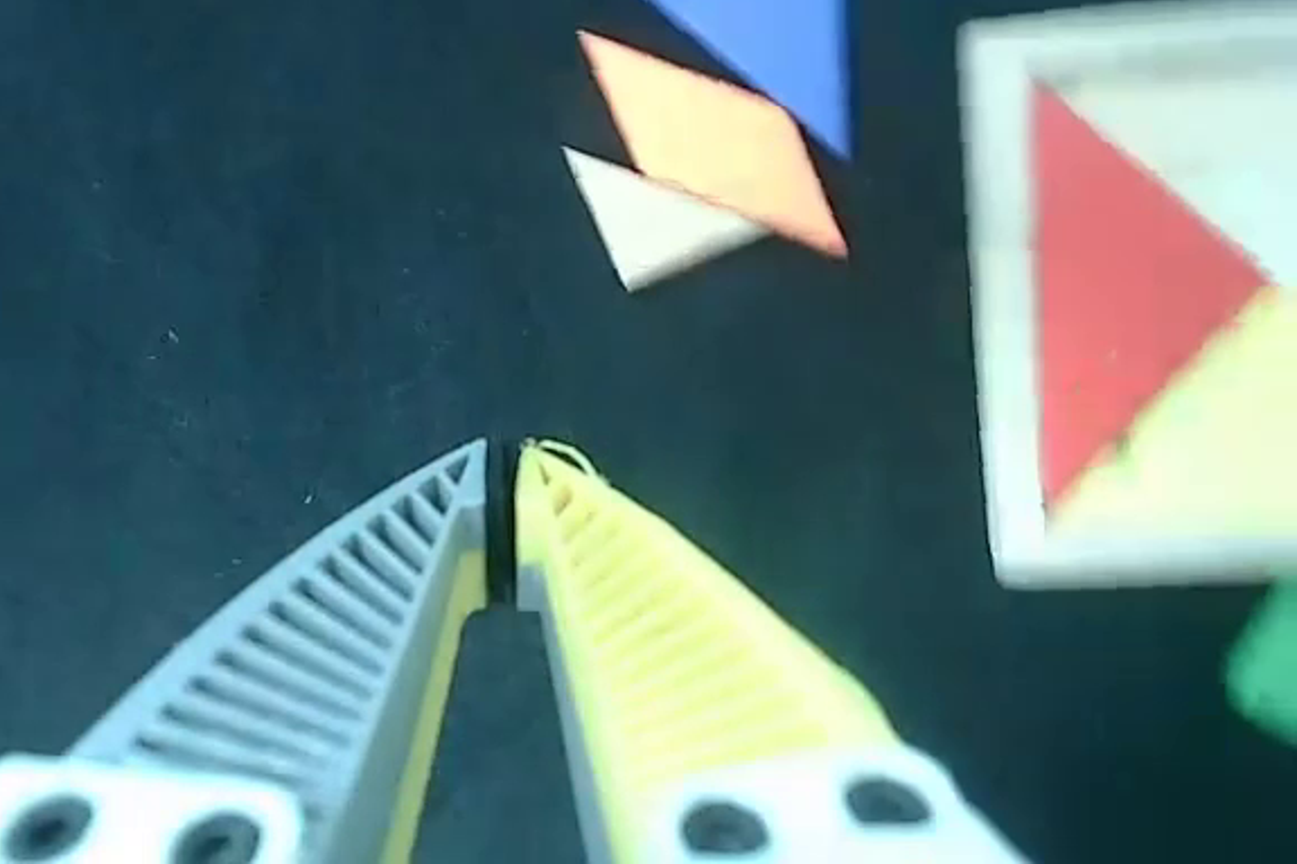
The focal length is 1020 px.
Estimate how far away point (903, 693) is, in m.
0.238
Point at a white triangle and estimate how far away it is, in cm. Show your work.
Pixel: (648, 224)
Opposite edges: (627, 289), (667, 189)
Size in pixels = sqrt((667 - 627)^2 + (289 - 189)^2) = 108 px
Physical size: about 2.5 cm
Distance from the camera = focal length * physical size / size in pixels = 1020 * 2.5 / 108 = 23.6 cm
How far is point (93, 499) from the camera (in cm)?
26.3
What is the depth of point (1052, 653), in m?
0.233
